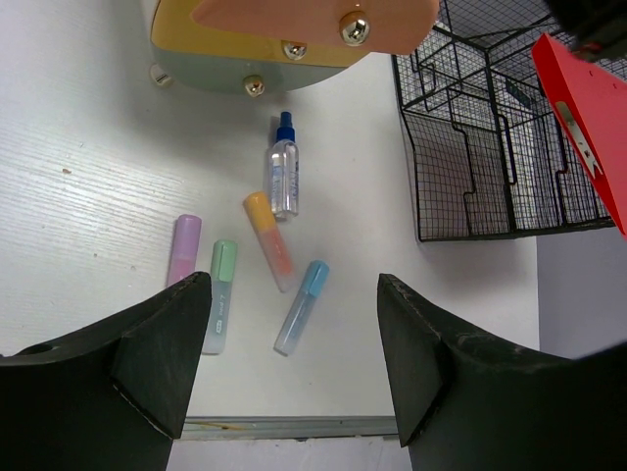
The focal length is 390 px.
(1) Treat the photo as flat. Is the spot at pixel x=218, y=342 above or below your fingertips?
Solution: Below
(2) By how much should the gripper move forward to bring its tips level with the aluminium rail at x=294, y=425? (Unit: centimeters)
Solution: 3.1 cm
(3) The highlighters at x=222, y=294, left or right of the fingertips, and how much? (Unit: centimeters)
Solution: Left 8.2 cm
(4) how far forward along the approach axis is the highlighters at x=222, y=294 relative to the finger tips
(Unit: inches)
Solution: 5.0 in
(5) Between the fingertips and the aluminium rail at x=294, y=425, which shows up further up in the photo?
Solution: The fingertips
